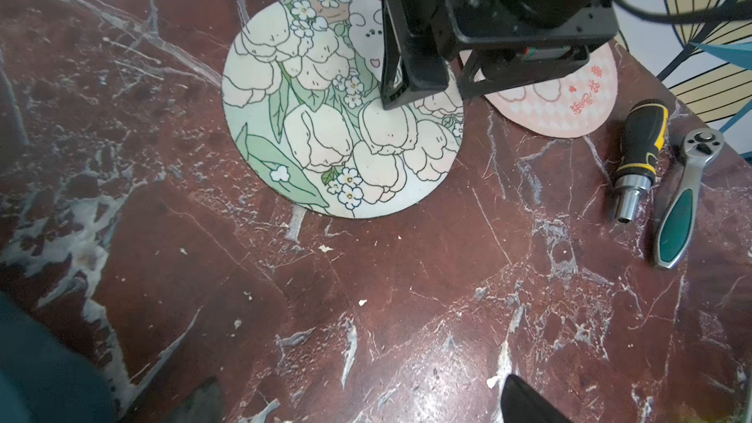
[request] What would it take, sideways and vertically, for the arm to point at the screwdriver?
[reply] right: 23.6 centimeters, then up: 3.4 centimeters
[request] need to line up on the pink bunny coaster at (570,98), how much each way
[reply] right: 19.5 centimeters, then up: 6.9 centimeters
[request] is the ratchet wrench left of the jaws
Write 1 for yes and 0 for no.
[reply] 0
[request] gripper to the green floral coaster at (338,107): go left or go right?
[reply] left
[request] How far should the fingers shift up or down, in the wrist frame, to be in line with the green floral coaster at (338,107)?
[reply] up: 6.8 centimeters
